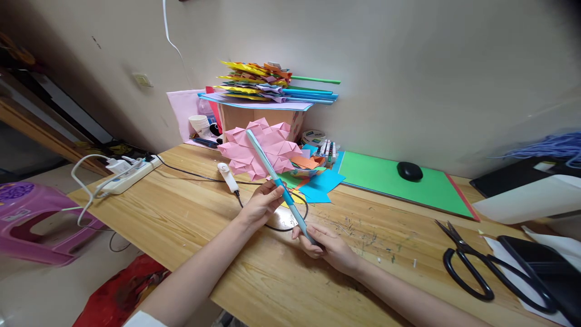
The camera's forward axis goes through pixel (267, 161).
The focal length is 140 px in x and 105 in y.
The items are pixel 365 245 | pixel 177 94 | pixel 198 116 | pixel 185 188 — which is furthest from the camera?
pixel 198 116

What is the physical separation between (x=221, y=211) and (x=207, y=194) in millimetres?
77

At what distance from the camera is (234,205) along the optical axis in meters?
0.358

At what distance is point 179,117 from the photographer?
547mm

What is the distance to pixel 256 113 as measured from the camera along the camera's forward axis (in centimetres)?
58.9

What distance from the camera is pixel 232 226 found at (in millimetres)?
239

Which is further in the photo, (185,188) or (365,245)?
(185,188)

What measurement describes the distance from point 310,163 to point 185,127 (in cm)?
53.3

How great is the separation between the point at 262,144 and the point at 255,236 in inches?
9.90

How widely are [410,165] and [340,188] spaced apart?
0.830 ft

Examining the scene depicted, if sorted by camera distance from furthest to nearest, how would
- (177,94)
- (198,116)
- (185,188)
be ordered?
(198,116)
(177,94)
(185,188)

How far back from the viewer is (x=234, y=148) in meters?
0.255

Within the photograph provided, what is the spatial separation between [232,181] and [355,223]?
1.057 feet

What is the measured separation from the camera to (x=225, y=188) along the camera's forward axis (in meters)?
0.408

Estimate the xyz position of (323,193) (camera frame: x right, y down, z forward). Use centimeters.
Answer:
(15.3, 11.7, 39.3)

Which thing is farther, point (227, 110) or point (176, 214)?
point (227, 110)

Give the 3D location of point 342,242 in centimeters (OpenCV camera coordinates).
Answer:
(12.1, 17.4, 23.1)

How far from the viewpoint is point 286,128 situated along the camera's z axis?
0.792 feet

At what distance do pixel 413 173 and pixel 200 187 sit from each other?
63.4 centimetres

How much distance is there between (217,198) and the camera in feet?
1.234

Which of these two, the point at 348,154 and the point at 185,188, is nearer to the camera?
the point at 185,188

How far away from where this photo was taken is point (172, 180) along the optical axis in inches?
17.04

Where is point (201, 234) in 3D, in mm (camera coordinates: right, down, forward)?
(-140, 207, 305)
